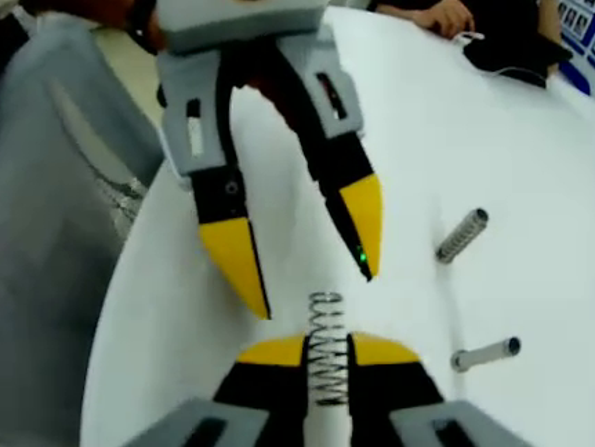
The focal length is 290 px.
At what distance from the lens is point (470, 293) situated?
0.615ft

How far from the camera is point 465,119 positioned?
30.3 cm

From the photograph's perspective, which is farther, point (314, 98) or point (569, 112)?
point (569, 112)

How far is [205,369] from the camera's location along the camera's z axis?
0.157 metres

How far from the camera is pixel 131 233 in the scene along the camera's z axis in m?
0.203

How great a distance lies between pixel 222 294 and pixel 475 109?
37.6 centimetres

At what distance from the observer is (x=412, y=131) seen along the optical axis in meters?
0.279

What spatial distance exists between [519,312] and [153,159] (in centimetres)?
34.5

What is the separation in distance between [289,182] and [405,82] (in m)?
0.237

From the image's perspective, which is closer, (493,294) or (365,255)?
(365,255)

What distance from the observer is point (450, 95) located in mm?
330

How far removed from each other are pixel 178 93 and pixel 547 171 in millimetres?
401

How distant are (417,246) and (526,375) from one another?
144mm

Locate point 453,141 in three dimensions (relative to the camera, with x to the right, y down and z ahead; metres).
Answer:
(0.170, -0.089, 0.277)

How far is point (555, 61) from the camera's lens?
34.9 centimetres

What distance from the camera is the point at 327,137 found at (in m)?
0.121

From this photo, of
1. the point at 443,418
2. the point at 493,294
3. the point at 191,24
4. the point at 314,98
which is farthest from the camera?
the point at 493,294

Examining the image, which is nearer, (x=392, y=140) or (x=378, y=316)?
(x=378, y=316)

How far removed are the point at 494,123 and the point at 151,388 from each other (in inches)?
18.00

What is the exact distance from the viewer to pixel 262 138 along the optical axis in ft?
0.854

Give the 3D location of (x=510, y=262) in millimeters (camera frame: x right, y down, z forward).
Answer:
(181, 39, 200)

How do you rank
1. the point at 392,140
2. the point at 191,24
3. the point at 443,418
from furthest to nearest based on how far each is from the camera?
the point at 392,140 > the point at 191,24 > the point at 443,418

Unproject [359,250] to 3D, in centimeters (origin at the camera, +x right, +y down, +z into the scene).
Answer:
(2.8, 1.2, 12.8)
